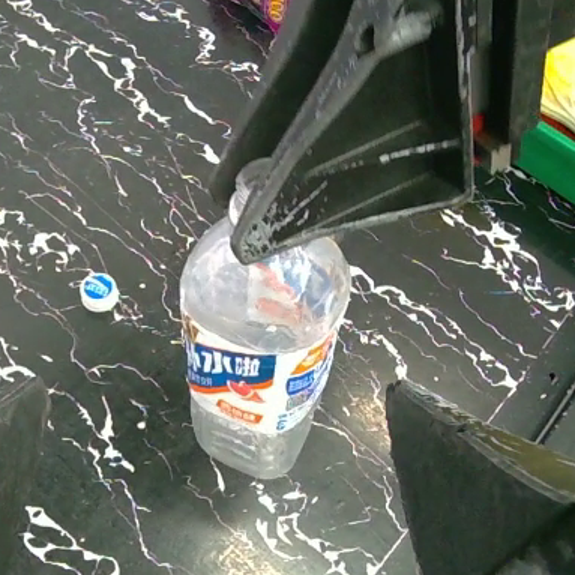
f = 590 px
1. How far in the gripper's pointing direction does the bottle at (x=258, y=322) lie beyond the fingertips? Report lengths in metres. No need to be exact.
0.07 metres
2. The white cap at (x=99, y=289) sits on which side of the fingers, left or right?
Left
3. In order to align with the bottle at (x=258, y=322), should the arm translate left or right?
Right
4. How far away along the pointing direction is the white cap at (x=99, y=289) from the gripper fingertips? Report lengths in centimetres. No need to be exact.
25 centimetres
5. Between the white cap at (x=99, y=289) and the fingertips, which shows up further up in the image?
The white cap at (x=99, y=289)
